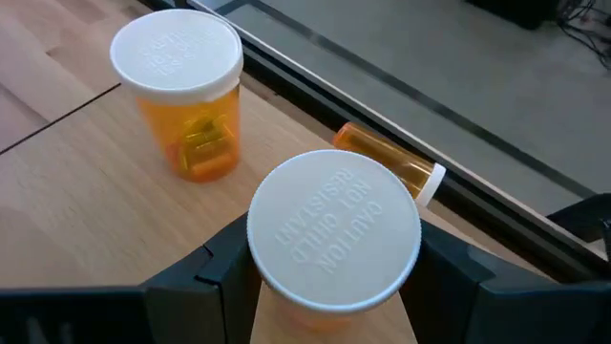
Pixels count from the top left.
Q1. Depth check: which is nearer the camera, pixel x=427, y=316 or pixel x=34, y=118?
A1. That would be pixel x=427, y=316.

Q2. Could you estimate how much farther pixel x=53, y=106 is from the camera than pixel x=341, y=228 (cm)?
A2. Around 15.1 cm deeper.

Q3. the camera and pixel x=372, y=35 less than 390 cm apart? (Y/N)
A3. Y

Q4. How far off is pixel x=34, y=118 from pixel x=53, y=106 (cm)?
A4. Looks like 1.4 cm.

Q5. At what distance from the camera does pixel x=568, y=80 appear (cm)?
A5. Somewhere near 178.6 cm.

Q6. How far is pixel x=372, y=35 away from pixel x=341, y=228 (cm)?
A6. It's about 188.2 cm.

